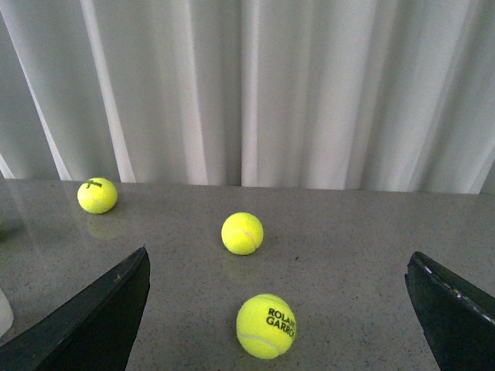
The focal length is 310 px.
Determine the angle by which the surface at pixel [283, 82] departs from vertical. around 2°
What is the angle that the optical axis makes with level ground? around 29°
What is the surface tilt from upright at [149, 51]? around 8°
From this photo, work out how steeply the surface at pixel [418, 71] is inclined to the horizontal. around 86°
